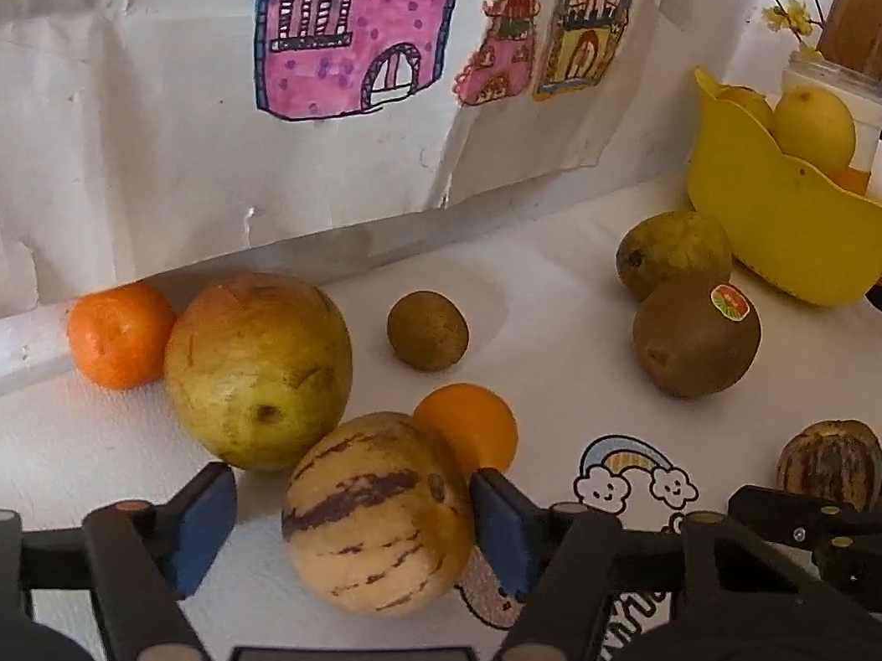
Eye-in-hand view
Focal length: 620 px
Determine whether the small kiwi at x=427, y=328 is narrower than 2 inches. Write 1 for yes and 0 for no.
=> 1
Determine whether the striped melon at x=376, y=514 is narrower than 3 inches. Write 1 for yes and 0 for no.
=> 1
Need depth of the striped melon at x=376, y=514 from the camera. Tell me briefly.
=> Roughly 4.9 inches.
